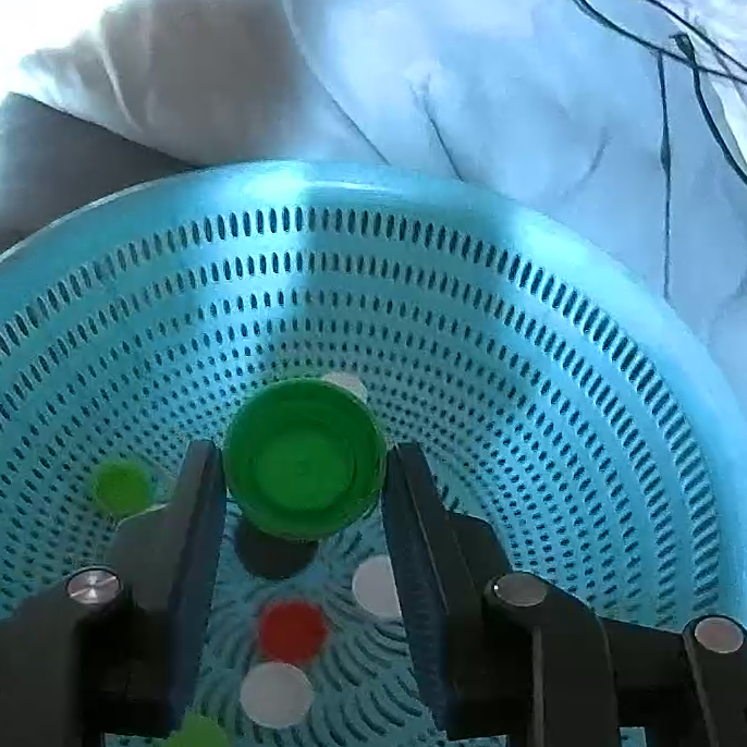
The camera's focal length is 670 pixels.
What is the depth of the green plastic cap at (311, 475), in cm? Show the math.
True size ≈ 2.9 cm
Edge pixels: (273, 382), (336, 533)
Apparent size = √((336 − 273)² + (533 − 382)²) = 164 px
Distance = focal length × true size / apparent size = 670 × 2.9 / 164 = 11.8 cm
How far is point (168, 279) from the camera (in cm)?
35.0
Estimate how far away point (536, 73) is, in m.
0.46
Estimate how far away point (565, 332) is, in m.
0.31
